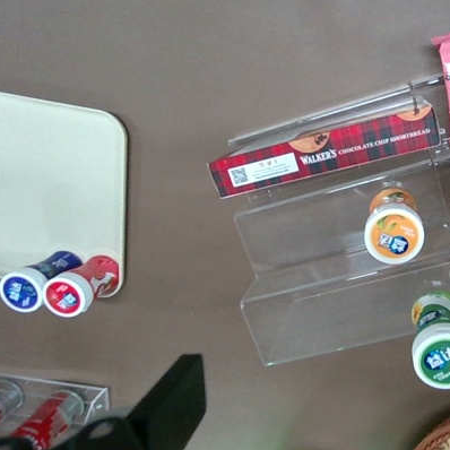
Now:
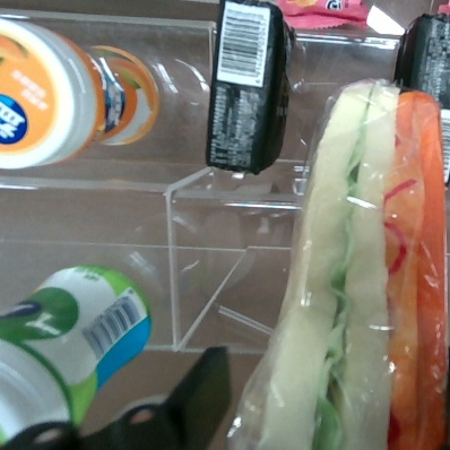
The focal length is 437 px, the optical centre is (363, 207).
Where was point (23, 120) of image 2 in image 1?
[406, 243]
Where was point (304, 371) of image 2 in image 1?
out of view
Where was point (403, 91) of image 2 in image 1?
out of view
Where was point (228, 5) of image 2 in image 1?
out of view
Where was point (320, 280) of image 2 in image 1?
out of view
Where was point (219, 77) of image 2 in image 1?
out of view
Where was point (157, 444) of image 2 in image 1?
on the gripper
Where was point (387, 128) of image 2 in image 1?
out of view
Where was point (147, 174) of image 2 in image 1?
hidden
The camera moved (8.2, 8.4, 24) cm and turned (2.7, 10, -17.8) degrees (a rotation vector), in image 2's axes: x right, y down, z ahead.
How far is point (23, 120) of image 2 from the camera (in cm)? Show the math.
Same point in image 1: (406, 243)
Lens distortion: too large to triangulate
Estimated depth ≈ 16.0 cm
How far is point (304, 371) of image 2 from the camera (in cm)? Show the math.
Same point in image 1: out of view, so can't triangulate
Estimated depth ≈ 11.4 cm
